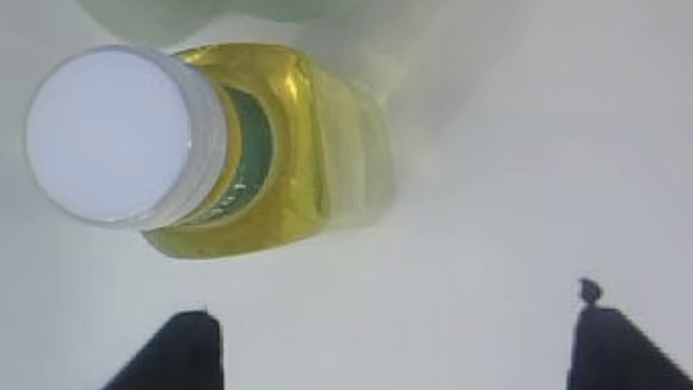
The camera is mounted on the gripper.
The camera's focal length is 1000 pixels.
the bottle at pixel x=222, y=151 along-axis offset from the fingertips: 11.0 cm.
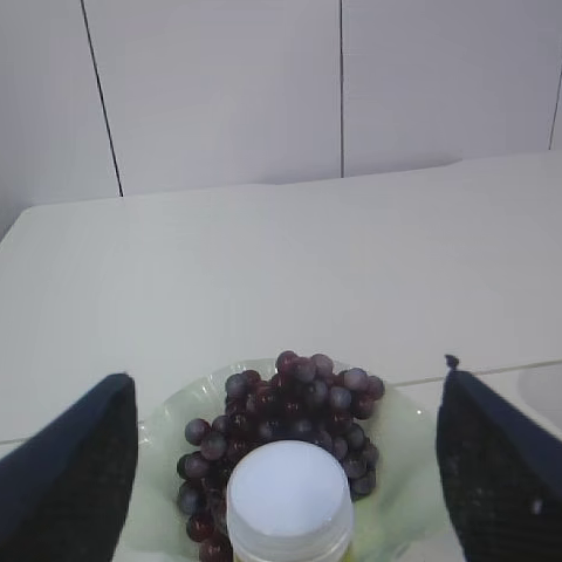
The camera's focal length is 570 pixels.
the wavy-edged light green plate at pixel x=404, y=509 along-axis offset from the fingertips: 19.8 cm.
